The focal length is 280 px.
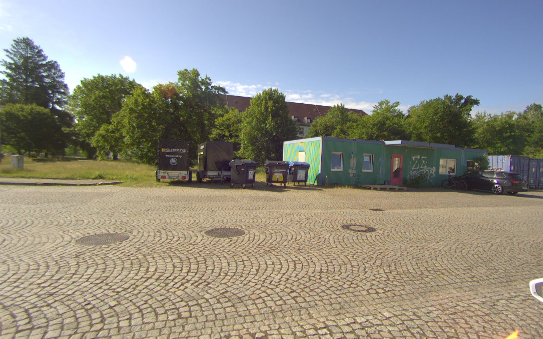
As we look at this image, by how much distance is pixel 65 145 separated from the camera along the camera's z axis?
2444 inches

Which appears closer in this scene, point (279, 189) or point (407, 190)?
point (279, 189)

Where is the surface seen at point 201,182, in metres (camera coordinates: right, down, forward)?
(-4.23, 0.63, 16.40)

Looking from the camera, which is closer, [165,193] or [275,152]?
[165,193]

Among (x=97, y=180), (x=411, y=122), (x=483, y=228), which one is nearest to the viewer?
(x=483, y=228)

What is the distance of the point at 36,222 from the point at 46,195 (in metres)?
4.82

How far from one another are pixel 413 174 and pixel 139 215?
18919mm

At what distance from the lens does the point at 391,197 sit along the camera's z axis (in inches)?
520

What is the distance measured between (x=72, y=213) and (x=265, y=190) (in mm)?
7943

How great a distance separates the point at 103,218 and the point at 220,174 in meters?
9.19

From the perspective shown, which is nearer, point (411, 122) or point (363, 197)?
point (363, 197)

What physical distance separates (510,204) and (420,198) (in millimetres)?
3913

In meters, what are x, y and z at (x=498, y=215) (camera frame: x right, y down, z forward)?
(7.31, 1.38, 9.04)

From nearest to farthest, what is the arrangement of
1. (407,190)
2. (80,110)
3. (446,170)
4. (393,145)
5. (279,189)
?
(279,189)
(407,190)
(393,145)
(446,170)
(80,110)

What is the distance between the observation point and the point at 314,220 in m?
7.30

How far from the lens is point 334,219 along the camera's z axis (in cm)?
735

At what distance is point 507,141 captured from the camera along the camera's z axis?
52.9m

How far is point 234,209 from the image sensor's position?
8.92m

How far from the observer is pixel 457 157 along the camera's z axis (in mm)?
21971

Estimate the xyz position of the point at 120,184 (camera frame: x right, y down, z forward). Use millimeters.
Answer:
(-7564, 641, 13780)

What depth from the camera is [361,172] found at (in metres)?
18.7

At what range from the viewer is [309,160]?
18562 millimetres

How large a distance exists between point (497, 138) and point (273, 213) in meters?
62.9
